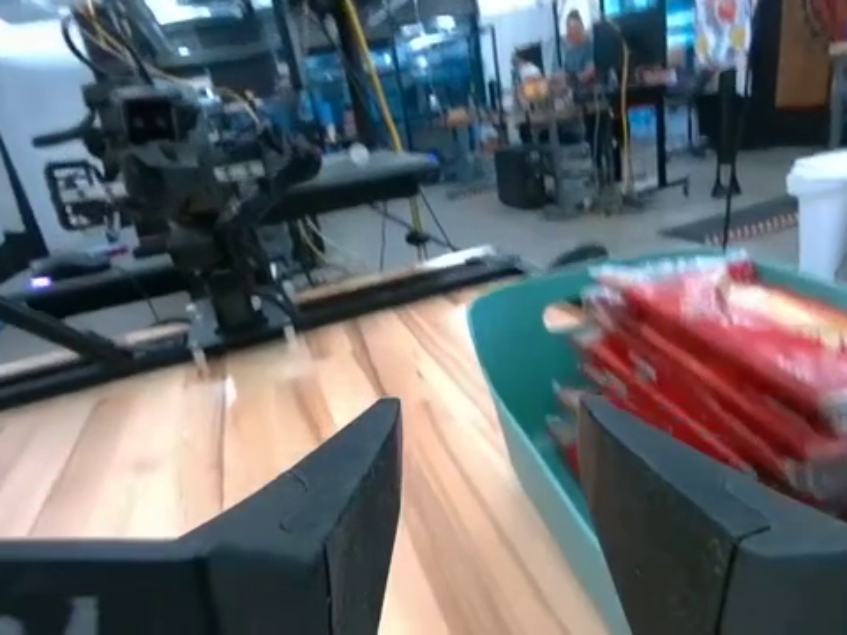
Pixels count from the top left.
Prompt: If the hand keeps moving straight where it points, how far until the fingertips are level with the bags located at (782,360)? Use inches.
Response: In the pointing direction, the distance still to close between the jaws and the bags located at (782,360) is 4.2 inches.

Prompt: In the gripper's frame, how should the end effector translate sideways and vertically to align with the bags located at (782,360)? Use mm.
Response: To line the gripper up with the bags located at (782,360) in its own frame, it should move 123 millimetres to the right and 37 millimetres down.

